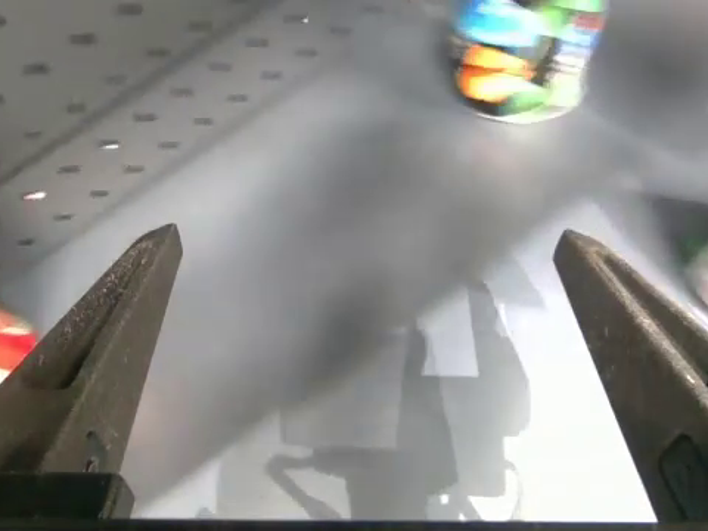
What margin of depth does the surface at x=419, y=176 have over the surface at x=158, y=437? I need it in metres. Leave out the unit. 0.037
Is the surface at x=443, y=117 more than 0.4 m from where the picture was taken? No
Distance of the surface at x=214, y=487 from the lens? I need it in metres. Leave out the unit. 0.208
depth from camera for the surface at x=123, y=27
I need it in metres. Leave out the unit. 0.227
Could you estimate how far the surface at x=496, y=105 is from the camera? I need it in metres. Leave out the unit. 0.260
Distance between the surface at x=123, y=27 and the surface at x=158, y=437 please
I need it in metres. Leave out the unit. 0.196
